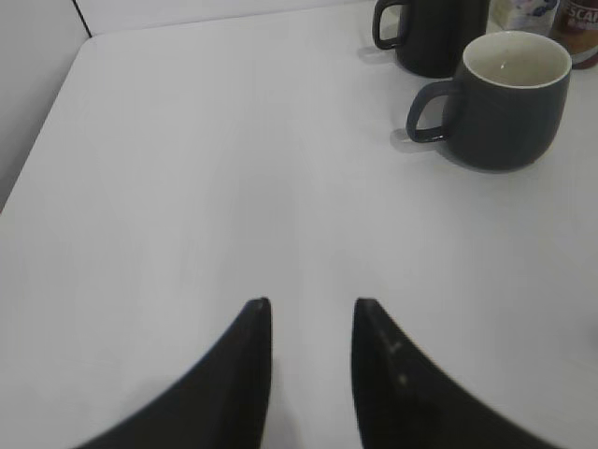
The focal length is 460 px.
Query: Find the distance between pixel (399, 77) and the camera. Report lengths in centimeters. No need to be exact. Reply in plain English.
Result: The estimated depth of pixel (399, 77) from the camera is 49 centimeters.
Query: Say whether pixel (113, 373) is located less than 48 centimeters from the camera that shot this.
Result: yes
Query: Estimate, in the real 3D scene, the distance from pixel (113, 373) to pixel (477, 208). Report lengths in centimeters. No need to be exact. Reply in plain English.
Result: Between pixel (113, 373) and pixel (477, 208), the distance is 29 centimeters.
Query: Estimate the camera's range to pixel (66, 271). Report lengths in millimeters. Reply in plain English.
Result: In camera coordinates, pixel (66, 271) has a depth of 359 millimeters.
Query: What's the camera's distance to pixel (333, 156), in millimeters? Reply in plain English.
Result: The camera is separated from pixel (333, 156) by 416 millimeters.
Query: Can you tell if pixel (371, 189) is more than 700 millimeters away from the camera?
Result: no
